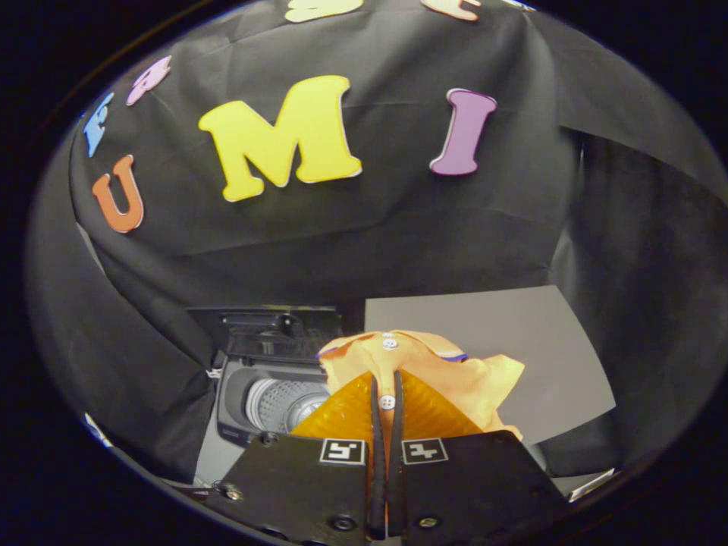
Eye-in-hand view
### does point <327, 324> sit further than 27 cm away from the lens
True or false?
true

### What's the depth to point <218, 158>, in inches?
17.9 in

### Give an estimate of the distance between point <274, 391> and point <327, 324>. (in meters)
0.342 m

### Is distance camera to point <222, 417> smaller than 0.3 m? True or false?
false

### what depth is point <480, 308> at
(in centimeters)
34.4 cm

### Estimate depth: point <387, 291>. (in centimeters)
82.4 cm

